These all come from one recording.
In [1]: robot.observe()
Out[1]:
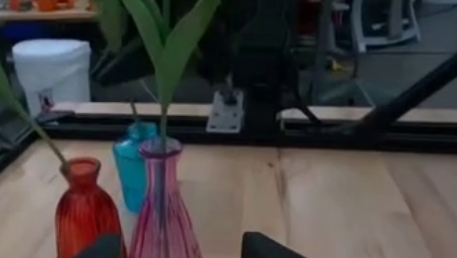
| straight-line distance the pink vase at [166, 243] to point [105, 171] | 28.1 centimetres |
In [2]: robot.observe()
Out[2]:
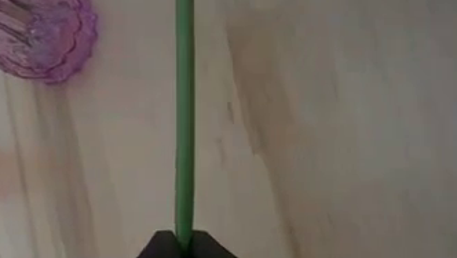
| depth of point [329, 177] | 23.1 centimetres |
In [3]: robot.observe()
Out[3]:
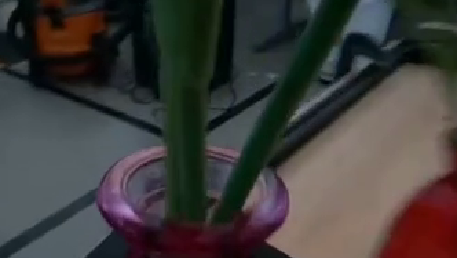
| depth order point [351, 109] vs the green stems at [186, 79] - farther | point [351, 109] |
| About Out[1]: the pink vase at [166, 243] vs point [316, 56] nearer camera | the pink vase at [166, 243] |
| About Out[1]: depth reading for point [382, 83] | 336.0 centimetres |
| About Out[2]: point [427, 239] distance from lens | 21.5 centimetres |
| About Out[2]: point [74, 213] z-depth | 27.2 centimetres |
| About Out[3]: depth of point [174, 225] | 8.1 centimetres |
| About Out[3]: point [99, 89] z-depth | 257.2 centimetres |
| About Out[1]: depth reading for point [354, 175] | 60.9 centimetres |
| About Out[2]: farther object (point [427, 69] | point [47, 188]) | point [47, 188] |
